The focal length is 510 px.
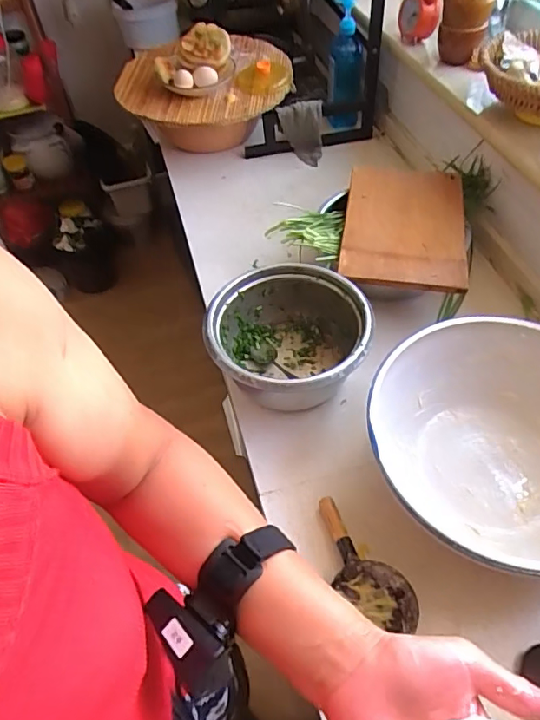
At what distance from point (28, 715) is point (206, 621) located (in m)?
0.138

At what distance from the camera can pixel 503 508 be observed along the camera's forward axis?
639 millimetres

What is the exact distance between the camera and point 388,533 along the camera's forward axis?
2.139 ft

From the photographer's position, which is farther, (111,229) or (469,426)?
(111,229)

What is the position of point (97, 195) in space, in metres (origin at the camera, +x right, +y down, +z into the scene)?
(-0.668, -0.637, 1.958)

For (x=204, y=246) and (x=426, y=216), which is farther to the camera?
(x=204, y=246)

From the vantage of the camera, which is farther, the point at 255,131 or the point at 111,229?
the point at 111,229

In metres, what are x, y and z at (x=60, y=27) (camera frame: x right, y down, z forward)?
(-0.745, -1.183, 1.795)

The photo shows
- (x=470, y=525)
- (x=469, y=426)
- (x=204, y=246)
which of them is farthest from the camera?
(x=204, y=246)

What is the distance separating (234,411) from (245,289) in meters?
0.192

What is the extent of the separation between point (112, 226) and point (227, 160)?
41.09 inches

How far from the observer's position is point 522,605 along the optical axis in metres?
0.591

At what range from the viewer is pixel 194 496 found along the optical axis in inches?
14.14

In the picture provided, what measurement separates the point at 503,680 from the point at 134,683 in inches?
8.43

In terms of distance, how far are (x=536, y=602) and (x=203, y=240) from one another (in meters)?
0.822

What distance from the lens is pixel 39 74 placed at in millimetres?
1712

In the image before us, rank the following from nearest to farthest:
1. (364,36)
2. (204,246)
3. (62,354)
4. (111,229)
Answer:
(62,354) → (204,246) → (364,36) → (111,229)

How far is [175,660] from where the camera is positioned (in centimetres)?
31.8

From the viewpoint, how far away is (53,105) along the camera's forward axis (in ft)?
5.945

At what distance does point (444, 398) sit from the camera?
73.2 cm

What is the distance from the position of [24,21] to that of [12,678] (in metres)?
1.984

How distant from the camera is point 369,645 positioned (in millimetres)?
314

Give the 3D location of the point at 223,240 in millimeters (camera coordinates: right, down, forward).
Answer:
(-95, -243, 1031)
